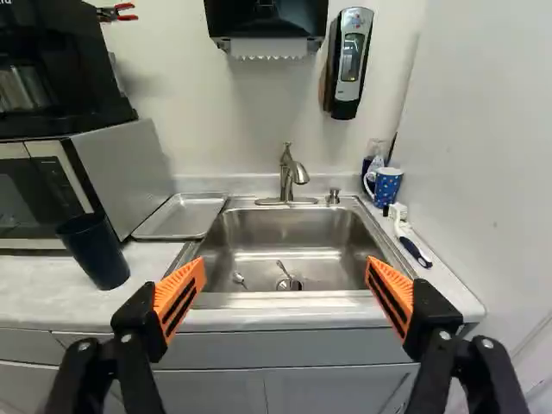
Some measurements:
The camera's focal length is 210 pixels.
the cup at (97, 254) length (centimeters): 18.5
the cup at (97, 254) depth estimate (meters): 0.437
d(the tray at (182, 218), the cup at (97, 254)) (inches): 12.9
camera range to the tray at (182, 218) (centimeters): 75.7
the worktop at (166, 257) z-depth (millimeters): 582
